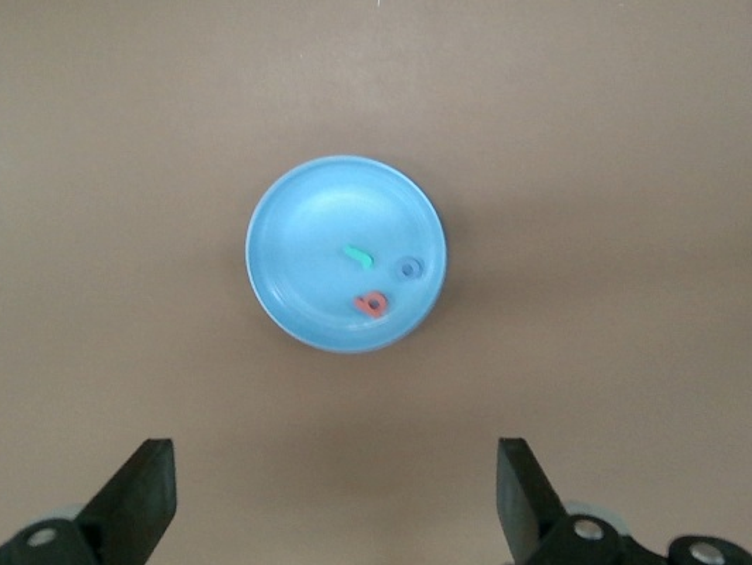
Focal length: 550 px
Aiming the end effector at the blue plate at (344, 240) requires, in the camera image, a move up.
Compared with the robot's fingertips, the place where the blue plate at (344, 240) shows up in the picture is higher.
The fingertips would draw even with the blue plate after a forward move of 15.6 in.
